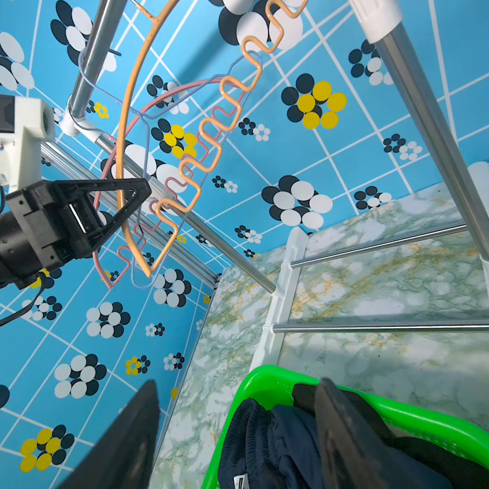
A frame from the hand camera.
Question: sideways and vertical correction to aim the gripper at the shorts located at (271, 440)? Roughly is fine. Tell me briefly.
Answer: Go 5 cm right and 28 cm down.

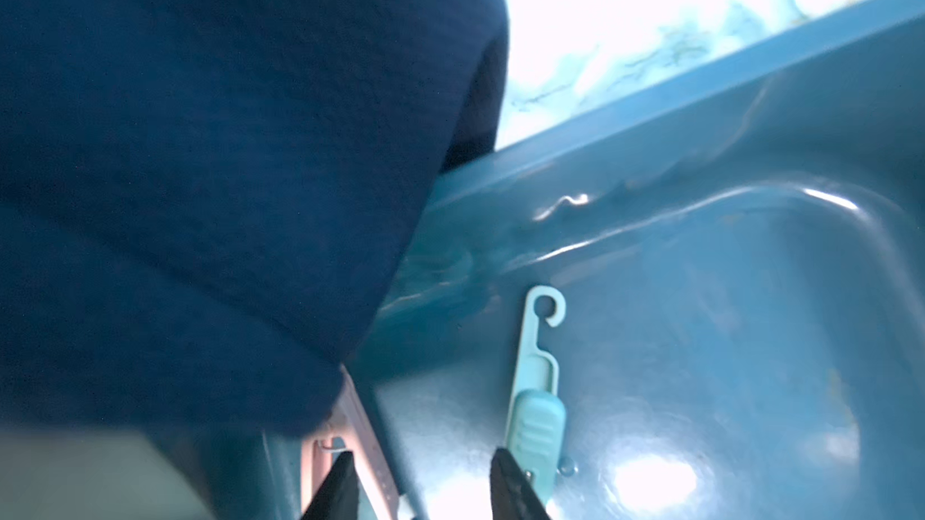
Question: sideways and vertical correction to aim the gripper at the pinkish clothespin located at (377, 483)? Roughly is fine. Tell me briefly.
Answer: Go 1 cm left and 3 cm down.

